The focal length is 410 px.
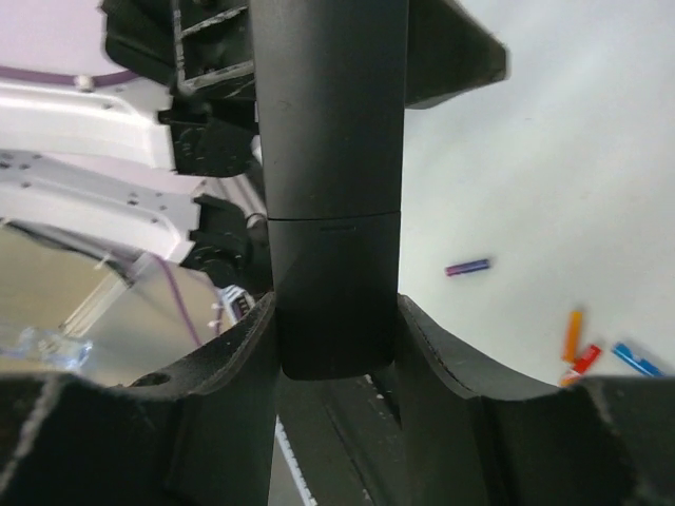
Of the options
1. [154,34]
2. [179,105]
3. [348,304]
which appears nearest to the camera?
[348,304]

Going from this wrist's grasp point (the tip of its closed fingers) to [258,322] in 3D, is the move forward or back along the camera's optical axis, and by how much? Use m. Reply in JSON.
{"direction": "back", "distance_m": 0.036}

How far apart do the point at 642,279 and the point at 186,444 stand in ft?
1.257

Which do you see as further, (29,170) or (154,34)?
(29,170)

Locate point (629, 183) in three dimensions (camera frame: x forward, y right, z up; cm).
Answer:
(36.7, 25.8, 6.4)

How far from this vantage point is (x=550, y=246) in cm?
38.4

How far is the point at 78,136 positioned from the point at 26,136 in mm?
36

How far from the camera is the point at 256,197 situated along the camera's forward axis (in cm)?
66.6

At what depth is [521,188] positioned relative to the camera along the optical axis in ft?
1.389

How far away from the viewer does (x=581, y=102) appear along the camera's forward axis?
0.424 metres

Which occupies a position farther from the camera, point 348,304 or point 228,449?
point 348,304

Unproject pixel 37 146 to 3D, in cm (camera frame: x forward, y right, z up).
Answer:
(30.6, -22.9, 8.2)

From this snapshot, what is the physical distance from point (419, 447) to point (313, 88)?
0.315 ft

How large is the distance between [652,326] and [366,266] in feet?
1.005

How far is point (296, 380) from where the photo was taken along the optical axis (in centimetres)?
13.7

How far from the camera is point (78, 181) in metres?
0.392

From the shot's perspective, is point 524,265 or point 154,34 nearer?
point 154,34

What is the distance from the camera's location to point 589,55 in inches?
17.38

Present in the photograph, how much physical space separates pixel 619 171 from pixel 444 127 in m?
0.204

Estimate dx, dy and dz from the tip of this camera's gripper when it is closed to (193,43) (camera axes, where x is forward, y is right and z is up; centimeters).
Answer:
(2.4, -6.2, 10.7)

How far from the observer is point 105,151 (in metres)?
0.312

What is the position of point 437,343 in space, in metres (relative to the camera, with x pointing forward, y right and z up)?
(0.097, 0.022, -0.021)

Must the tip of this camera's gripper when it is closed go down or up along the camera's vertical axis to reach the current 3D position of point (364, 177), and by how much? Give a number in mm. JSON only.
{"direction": "up", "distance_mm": 39}

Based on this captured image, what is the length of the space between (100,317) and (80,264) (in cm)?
11.8

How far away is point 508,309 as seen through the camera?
0.383m

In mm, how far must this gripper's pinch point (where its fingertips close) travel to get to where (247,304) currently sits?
459

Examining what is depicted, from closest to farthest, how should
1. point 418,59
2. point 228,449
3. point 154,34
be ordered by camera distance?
point 228,449 < point 418,59 < point 154,34
